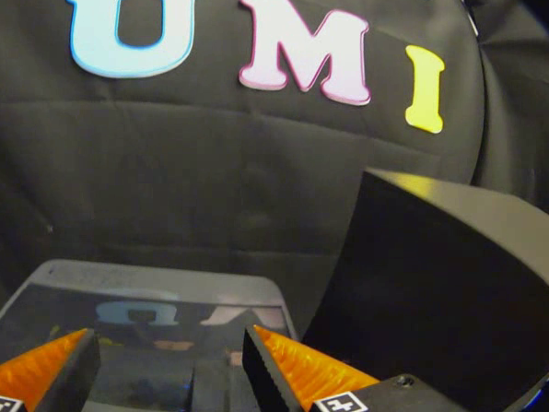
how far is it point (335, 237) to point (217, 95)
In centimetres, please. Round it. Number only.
70
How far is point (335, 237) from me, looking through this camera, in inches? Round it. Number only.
43
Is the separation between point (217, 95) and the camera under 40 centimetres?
No
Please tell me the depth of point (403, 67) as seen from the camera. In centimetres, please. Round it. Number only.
93
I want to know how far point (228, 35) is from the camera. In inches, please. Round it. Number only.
29
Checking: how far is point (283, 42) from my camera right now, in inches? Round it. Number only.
31
